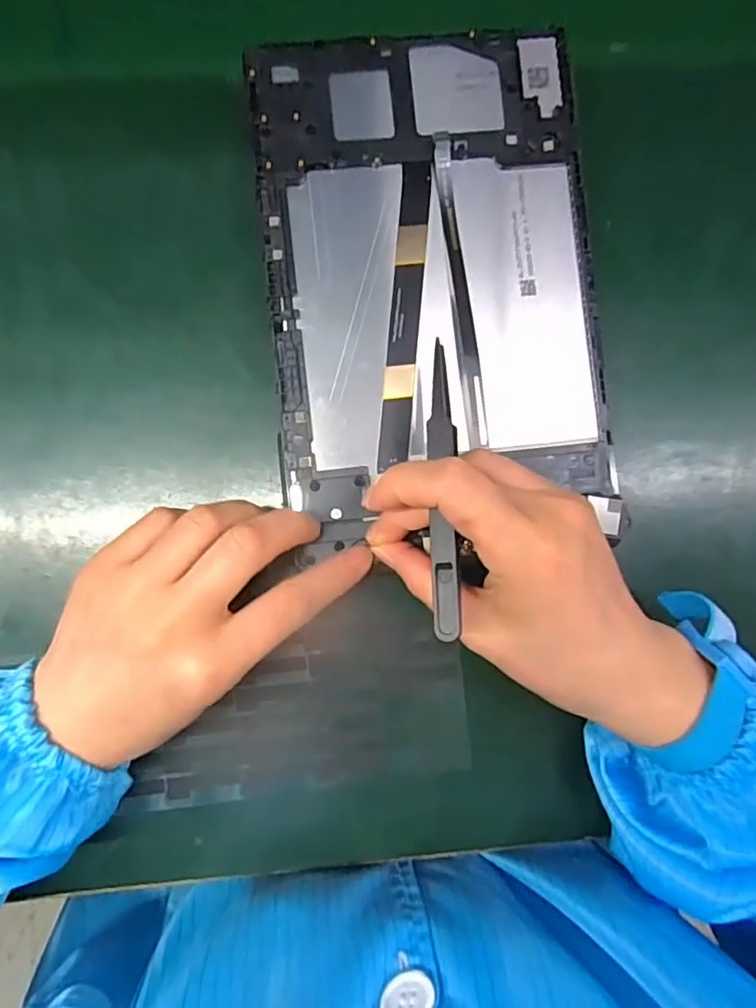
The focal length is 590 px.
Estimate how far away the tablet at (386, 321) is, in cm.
27.3
